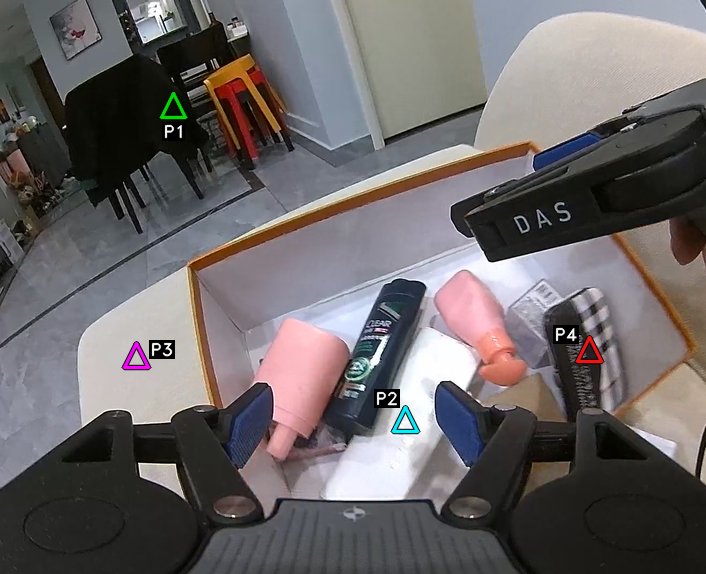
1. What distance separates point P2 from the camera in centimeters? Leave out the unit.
27.1
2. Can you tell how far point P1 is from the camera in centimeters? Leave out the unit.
162.4
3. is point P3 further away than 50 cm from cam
no
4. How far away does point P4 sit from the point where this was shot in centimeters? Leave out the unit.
25.4
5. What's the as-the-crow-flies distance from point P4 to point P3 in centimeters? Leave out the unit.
41.8
